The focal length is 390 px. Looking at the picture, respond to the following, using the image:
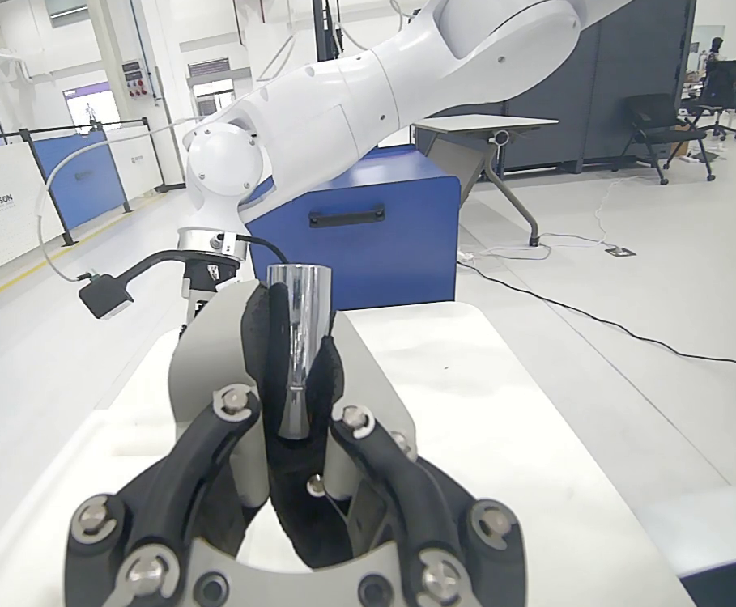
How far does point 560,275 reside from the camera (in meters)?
2.251

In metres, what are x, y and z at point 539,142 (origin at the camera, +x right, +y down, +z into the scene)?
(1.688, -1.600, 4.192)

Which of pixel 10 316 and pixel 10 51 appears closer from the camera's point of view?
pixel 10 316

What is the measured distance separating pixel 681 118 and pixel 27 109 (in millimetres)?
8143

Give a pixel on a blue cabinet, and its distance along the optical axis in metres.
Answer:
(383,234), 0.758 metres

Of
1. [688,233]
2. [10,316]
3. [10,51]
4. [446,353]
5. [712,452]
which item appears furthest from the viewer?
[10,51]

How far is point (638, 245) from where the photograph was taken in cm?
255.6

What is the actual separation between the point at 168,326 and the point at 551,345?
1826mm

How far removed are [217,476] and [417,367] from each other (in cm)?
51.8

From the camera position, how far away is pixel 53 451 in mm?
1179

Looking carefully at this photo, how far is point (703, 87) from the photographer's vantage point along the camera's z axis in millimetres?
4166

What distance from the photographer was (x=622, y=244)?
2601 millimetres

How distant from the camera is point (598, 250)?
2.520m

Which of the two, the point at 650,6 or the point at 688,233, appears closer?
the point at 688,233

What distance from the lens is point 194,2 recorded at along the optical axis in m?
6.024

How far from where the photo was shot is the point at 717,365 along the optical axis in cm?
152.3

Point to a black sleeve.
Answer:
(318, 517)

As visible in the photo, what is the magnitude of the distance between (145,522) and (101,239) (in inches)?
183.21

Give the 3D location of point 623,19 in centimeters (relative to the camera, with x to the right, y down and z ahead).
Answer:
(215.2, -239.0, 354.2)
